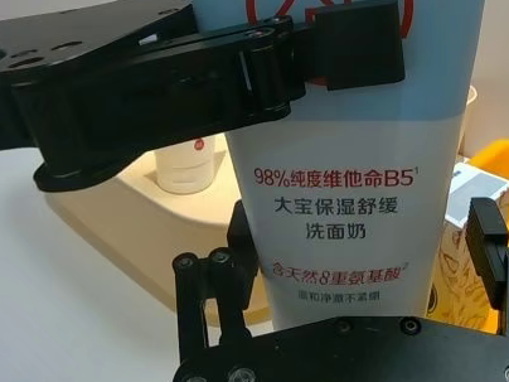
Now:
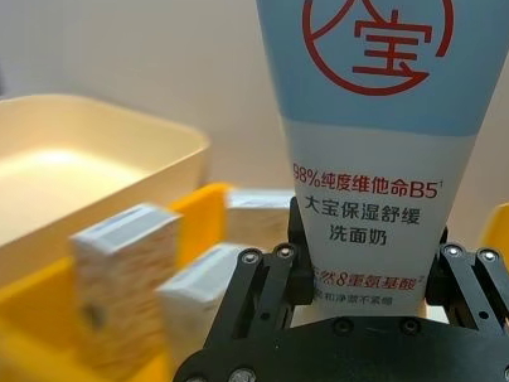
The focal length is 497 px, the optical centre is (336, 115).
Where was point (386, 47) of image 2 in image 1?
moved
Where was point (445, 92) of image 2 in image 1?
moved
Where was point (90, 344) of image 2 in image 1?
hidden
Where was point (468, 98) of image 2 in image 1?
moved
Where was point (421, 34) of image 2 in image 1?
moved
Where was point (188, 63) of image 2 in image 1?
hidden
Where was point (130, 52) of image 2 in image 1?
out of view
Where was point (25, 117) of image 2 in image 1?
hidden
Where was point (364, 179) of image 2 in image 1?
moved
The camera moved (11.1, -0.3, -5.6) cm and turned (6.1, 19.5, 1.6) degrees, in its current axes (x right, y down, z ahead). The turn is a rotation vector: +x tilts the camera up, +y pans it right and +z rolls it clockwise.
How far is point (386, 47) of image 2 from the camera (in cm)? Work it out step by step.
Same point in image 1: it moved, so can't triangulate
Depth: about 12.3 cm
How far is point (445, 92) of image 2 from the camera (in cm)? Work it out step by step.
Same point in image 1: it moved, so can't triangulate
Depth: about 12.8 cm
